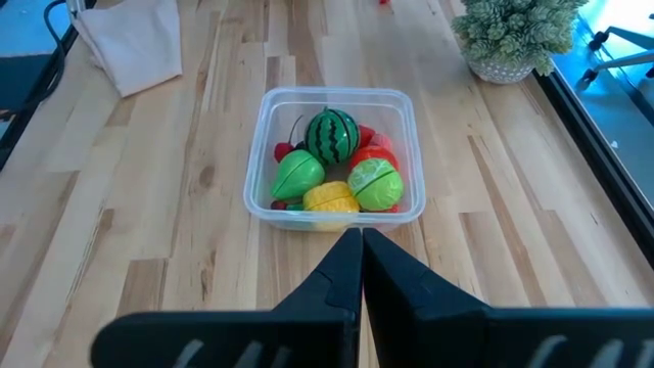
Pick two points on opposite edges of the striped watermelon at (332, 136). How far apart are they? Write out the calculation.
Real size: about 6.1 cm
Edges: (313, 119), (351, 154)
Size in the image = sqrt((351 - 313)^2 + (154 - 119)^2) = 52 px
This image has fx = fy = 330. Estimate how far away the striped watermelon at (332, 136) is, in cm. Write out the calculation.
Depth = focal length * real size / size in the image = 330 * 6.1 / 52 = 38.7 cm
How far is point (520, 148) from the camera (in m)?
0.424
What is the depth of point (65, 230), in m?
0.357
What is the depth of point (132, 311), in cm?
31.2
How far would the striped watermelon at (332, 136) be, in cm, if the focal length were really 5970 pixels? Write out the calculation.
Depth = focal length * real size / size in the image = 5970 * 6.1 / 52 = 700.3 cm
